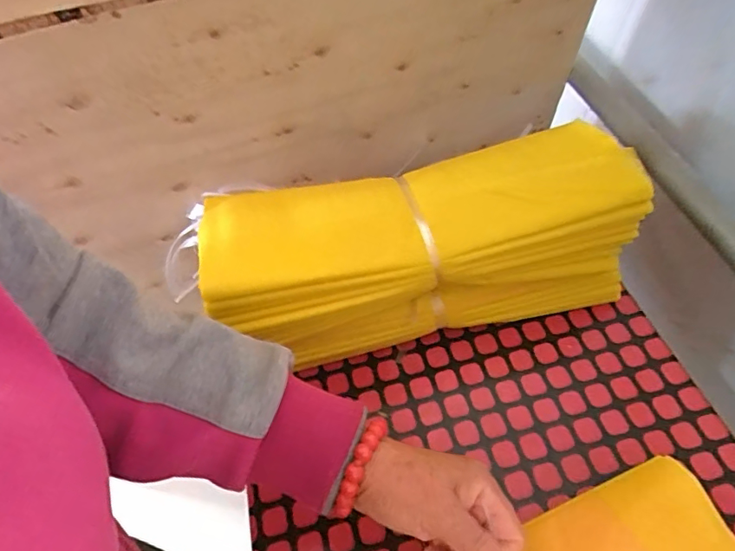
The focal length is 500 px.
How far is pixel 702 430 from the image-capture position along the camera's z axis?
1.432 feet

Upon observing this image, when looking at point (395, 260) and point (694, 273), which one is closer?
point (395, 260)

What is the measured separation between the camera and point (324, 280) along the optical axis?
1.269 feet

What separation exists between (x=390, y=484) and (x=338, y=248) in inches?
7.18

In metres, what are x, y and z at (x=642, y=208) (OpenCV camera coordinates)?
(0.231, -0.056, 0.417)

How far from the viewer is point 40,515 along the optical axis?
0.566 ft

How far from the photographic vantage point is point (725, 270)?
0.686 meters

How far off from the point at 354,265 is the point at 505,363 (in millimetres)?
195

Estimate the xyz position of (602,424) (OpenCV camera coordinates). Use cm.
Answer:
(21.0, 13.3, 44.4)

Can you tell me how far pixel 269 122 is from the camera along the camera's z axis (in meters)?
0.531

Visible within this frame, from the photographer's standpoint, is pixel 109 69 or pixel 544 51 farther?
pixel 544 51

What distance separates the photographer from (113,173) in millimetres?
503

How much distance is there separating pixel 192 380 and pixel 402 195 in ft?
0.786

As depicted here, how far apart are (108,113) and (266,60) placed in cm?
15.1

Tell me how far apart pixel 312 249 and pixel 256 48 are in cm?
20.5

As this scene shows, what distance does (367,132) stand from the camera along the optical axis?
23.51 inches

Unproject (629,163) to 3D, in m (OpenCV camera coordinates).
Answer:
(0.228, -0.098, 0.432)

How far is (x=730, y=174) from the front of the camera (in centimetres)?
63.7

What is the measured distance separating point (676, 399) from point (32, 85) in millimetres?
620

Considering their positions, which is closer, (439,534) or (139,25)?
(439,534)

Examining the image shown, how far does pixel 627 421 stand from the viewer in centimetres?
44.6

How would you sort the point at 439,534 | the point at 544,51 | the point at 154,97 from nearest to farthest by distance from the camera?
1. the point at 439,534
2. the point at 154,97
3. the point at 544,51

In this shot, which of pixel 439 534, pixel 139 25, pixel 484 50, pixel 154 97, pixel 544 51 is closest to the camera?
pixel 439 534
